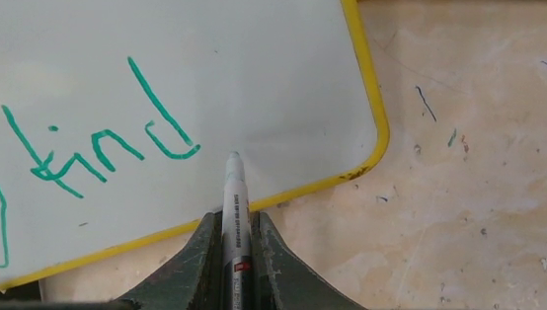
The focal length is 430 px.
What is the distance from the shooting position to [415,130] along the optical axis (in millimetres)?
252

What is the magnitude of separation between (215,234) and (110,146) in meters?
0.11

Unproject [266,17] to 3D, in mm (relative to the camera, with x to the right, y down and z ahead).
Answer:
(-3, -56, 175)

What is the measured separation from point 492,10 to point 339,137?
0.442ft

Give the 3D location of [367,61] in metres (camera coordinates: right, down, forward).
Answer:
(0.040, -0.040, 0.187)

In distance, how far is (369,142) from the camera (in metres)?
0.21

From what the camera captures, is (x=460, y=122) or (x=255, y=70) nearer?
(x=255, y=70)

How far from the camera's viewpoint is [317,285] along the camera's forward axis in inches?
3.39

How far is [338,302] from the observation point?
0.254ft

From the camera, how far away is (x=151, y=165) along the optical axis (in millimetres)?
215

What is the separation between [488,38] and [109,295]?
0.28 meters

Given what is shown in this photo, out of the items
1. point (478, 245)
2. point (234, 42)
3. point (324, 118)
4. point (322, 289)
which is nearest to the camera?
point (322, 289)

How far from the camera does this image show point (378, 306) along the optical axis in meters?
0.23

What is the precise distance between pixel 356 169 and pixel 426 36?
0.10m

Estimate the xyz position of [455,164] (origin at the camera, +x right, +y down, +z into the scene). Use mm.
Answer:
(101, 5, 241)

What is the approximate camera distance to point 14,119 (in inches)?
7.73

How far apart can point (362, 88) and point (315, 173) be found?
0.05m

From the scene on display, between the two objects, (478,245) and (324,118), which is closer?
(324,118)

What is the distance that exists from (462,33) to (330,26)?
4.86 inches

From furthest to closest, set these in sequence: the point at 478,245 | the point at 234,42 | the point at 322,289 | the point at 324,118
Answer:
the point at 478,245
the point at 324,118
the point at 234,42
the point at 322,289

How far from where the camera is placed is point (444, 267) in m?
0.23

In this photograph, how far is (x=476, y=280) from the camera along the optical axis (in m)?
0.22

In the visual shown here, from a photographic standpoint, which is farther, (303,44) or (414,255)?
(414,255)
